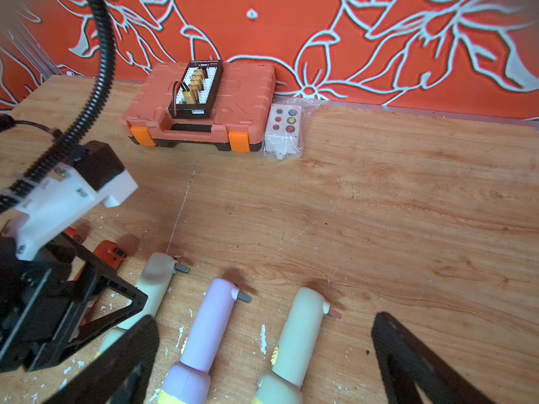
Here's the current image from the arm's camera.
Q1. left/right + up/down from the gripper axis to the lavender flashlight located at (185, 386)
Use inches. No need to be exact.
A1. left: 3in, then down: 6in

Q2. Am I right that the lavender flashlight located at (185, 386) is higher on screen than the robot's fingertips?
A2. no

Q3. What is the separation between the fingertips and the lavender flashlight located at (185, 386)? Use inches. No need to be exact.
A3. around 7in

